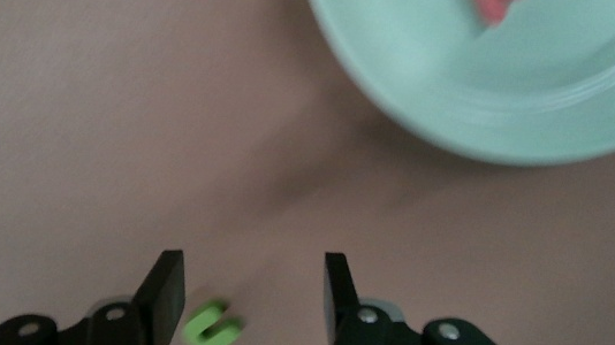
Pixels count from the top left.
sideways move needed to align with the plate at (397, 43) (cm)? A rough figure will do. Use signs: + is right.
6
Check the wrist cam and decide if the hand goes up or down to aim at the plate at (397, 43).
up
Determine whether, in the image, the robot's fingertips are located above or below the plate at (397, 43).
below
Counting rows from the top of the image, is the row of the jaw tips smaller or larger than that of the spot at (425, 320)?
smaller
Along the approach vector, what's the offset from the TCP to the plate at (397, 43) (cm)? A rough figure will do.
3
